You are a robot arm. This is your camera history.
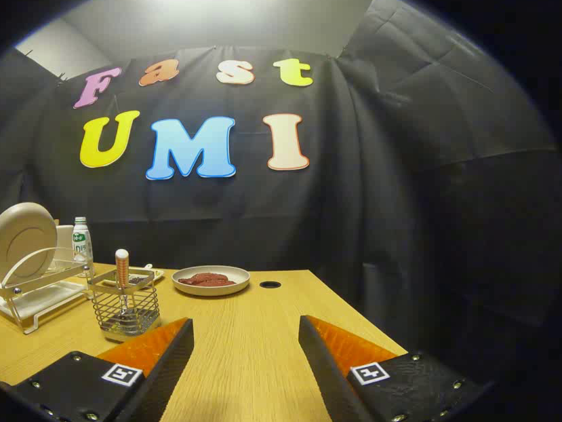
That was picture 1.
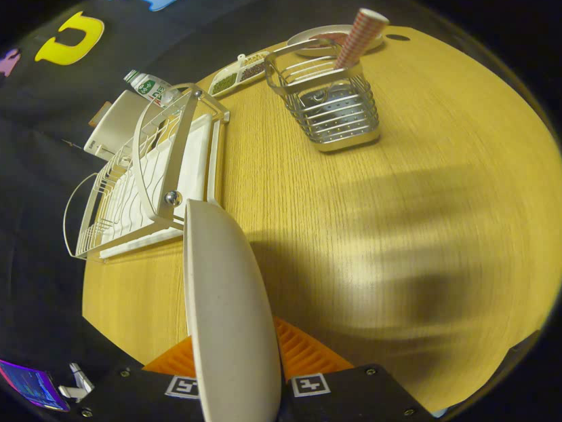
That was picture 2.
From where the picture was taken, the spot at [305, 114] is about 7.1 inches away.
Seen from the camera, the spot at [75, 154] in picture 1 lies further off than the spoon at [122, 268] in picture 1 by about 19.3 inches.
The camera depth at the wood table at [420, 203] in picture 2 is 6.0 inches.
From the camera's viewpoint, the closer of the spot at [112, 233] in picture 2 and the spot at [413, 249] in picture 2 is the spot at [413, 249] in picture 2.
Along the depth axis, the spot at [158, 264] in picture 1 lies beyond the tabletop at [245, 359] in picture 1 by 20.4 inches.
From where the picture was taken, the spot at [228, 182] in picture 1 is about 32.2 inches away.
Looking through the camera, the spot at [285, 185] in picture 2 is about 9.0 inches away.
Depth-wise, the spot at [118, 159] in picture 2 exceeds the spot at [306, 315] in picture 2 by 9.6 inches.
